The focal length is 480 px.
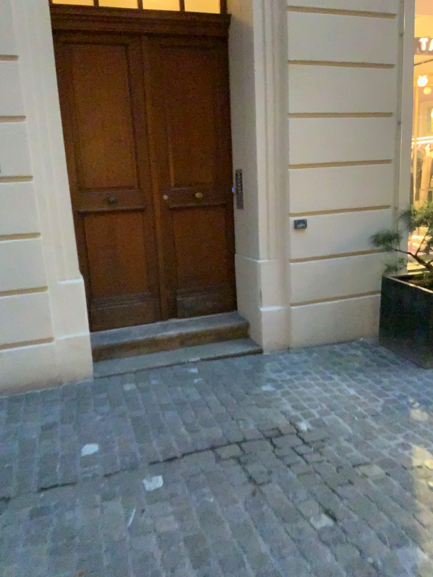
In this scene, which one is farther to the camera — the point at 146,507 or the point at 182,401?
the point at 182,401

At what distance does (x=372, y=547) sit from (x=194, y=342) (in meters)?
2.48

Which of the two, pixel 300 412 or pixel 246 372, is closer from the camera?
pixel 300 412

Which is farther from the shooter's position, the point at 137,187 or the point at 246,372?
the point at 137,187

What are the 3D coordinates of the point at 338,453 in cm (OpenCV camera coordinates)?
(64, 89, 252)

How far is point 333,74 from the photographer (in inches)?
148

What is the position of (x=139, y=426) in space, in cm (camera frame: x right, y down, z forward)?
(-45, 86, 288)

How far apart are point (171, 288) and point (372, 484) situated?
2494 mm

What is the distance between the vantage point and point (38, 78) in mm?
3148

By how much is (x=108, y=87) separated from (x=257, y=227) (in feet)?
5.30

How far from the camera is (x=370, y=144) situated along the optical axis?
3994 millimetres

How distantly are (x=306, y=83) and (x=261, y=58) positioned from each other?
406mm

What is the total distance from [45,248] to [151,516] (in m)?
1.98

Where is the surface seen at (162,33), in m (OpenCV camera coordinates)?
(-0.42, -1.98, 3.84)

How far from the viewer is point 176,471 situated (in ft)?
7.92

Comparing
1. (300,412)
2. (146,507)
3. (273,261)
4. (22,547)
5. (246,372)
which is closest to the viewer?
(22,547)

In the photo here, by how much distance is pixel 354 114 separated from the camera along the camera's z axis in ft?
12.8

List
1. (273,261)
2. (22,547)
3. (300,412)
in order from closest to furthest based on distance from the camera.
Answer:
1. (22,547)
2. (300,412)
3. (273,261)

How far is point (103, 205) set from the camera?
396cm

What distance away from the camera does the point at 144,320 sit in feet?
13.9

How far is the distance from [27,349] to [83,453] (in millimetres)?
1058

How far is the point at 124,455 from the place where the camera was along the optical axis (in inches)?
102

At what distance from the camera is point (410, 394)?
3.24 meters
